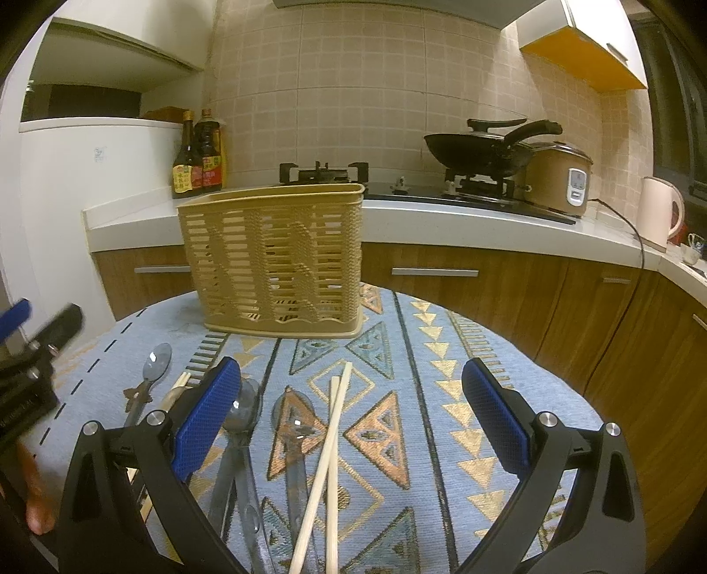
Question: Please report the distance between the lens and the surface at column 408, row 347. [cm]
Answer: 26

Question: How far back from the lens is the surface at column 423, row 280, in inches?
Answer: 17

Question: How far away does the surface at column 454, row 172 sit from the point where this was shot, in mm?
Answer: 637

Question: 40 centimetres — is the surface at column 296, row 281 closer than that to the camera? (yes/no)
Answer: yes

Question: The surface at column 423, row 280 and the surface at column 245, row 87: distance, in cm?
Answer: 92

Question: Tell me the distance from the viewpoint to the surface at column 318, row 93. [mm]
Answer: 756

